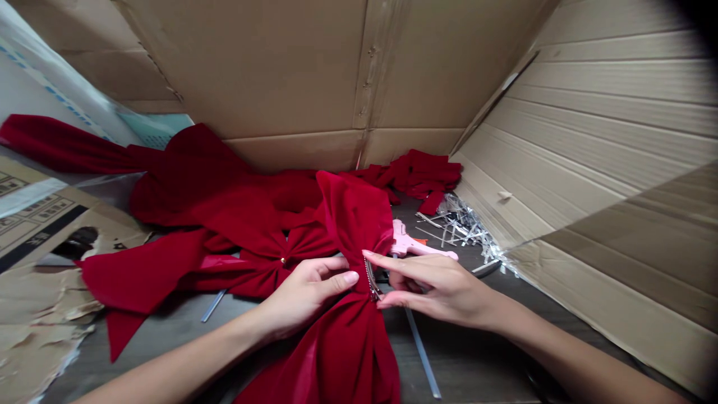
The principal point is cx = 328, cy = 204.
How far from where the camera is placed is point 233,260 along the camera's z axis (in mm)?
266

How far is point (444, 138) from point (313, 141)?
341 mm

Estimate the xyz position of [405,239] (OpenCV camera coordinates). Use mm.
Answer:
(136, 82, 317)

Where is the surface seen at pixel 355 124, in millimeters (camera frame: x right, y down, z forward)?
(63, -241, 411)

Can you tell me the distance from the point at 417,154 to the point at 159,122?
0.58 meters

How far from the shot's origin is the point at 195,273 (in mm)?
245

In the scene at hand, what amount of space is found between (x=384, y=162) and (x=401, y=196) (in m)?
0.15

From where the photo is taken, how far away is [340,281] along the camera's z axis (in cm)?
19.6

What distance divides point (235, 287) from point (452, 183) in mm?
520

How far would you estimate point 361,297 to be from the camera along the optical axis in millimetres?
188

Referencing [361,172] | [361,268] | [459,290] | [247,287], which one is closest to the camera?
[459,290]

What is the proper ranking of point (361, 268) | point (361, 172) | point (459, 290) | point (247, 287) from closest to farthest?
point (459, 290)
point (361, 268)
point (247, 287)
point (361, 172)

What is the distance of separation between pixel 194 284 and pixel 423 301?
11.30 inches

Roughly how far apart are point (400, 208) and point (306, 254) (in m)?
0.27

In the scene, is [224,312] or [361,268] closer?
[361,268]

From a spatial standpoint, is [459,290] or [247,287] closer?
[459,290]

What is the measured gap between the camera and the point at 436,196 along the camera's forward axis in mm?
444

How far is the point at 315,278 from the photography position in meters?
0.20

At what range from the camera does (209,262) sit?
10.25 inches

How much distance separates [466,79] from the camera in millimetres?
354

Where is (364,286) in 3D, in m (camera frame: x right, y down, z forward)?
(0.039, 0.117, 0.194)

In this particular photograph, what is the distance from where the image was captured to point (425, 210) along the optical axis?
0.42 metres
